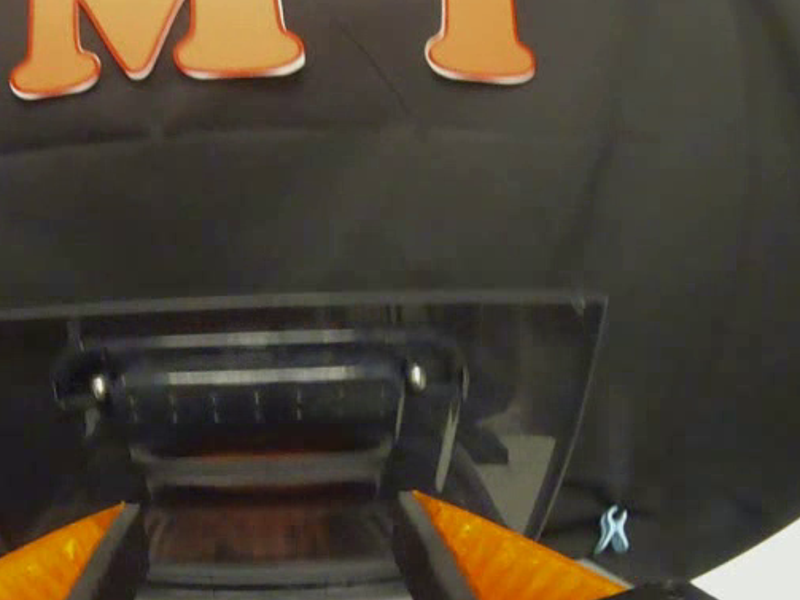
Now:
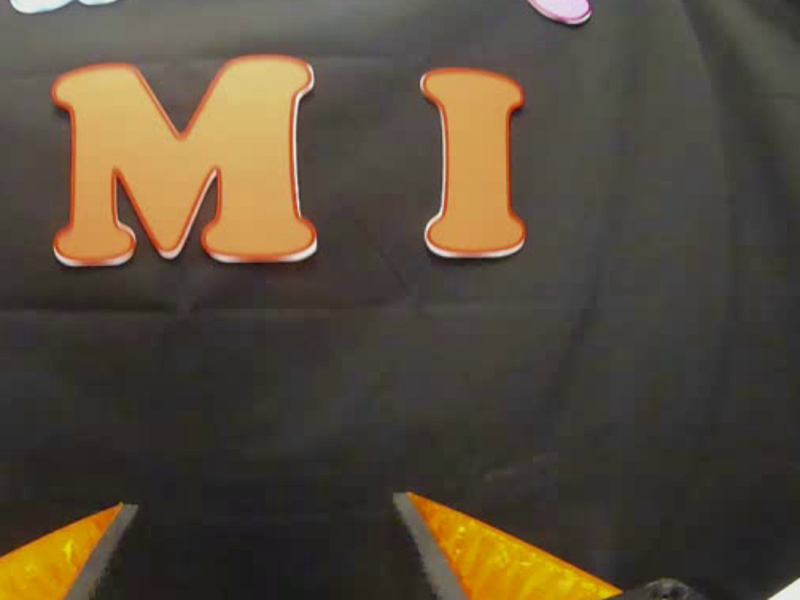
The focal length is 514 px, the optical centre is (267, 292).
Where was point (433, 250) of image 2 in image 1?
[435, 70]
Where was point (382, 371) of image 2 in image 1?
[384, 202]
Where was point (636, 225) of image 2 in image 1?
[646, 72]
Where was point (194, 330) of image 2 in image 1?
[170, 159]
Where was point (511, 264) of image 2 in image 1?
[521, 95]
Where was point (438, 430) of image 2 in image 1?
[448, 275]
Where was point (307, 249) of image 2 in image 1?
[294, 62]
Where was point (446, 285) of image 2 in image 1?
[451, 110]
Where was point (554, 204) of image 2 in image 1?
[563, 44]
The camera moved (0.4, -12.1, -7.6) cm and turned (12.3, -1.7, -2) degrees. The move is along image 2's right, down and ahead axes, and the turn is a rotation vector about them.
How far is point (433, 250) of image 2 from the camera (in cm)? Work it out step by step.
Same point in image 1: (435, 70)
Lens distortion: too large to triangulate
Estimated depth ≈ 70.0 cm
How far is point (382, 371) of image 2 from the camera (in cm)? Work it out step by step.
Same point in image 1: (384, 202)
Lens distortion: too large to triangulate
Estimated depth ≈ 72.9 cm
